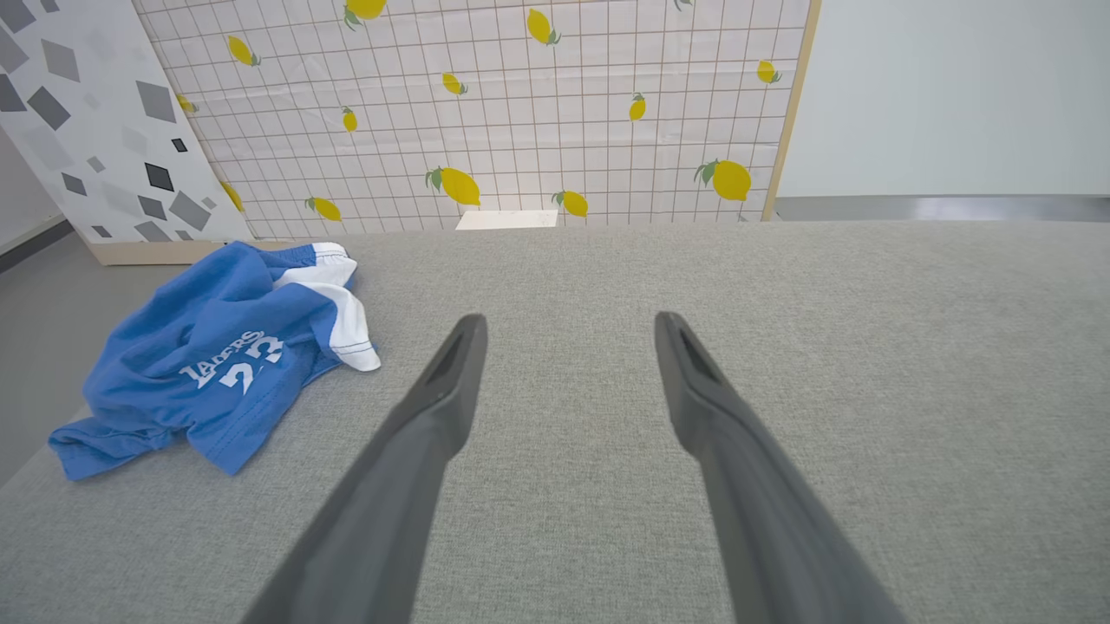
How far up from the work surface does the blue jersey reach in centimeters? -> Its top is 6.6 cm up.
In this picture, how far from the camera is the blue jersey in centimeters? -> Maybe 24.7 cm.
